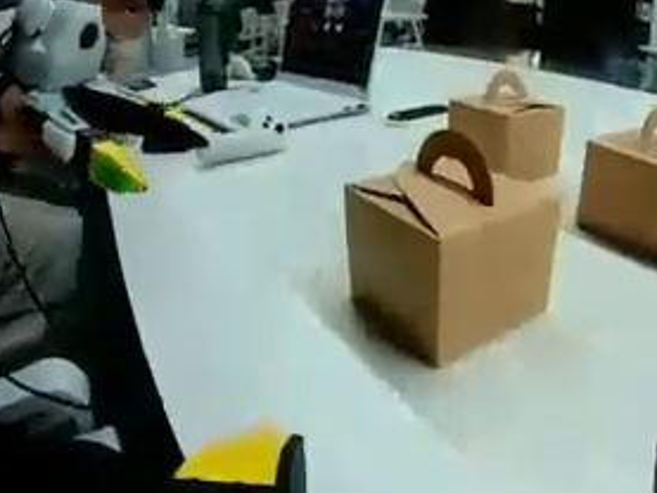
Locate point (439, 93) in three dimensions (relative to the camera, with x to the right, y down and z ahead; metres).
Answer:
(0.218, -0.310, 0.963)

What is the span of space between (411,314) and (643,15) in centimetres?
517.6

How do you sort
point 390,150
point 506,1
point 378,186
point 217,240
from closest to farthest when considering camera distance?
point 378,186
point 217,240
point 390,150
point 506,1

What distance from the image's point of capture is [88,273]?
0.898 meters

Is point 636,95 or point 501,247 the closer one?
point 501,247

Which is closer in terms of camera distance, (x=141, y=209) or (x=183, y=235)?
(x=183, y=235)

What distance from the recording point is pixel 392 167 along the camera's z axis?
58.4cm

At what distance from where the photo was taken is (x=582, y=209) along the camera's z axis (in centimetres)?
40.1

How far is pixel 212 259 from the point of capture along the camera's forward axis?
1.368ft

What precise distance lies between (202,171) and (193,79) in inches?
34.71

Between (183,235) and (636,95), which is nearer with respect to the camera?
(183,235)

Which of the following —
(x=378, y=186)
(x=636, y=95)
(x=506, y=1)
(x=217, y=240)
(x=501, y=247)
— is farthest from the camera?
(x=506, y=1)

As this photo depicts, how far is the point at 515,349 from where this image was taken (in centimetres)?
28.1

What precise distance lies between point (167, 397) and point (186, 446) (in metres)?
0.042

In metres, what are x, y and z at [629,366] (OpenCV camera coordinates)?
(0.171, 0.075, 0.249)

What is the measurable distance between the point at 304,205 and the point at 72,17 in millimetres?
286

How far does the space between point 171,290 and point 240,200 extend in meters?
0.174

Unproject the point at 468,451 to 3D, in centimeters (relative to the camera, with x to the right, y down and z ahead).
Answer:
(6.2, 10.0, 22.1)

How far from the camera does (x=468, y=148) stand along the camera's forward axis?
0.274 m

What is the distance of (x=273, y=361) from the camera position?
0.976 ft

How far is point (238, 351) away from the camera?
0.309 meters

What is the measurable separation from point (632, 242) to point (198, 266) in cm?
36.2

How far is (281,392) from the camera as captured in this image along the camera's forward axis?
274 mm
